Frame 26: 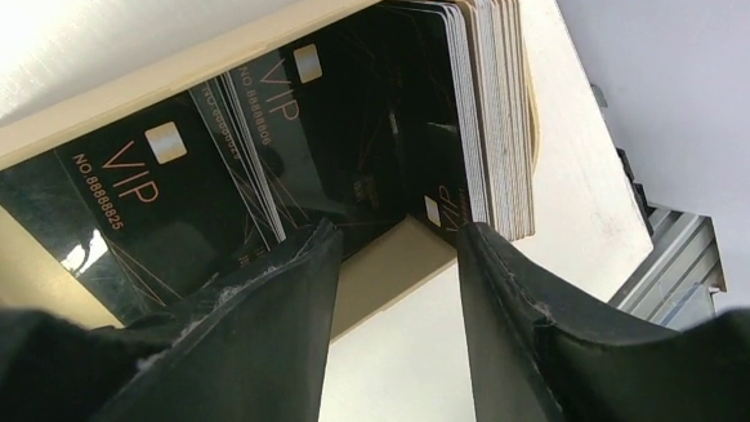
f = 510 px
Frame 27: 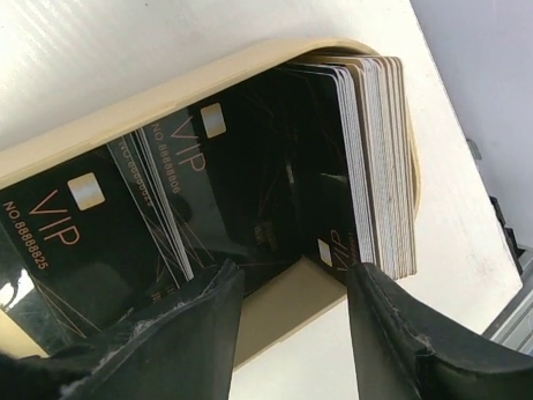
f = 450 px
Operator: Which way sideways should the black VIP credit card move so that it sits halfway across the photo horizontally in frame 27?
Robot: right
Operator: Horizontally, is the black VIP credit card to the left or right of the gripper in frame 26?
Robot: left
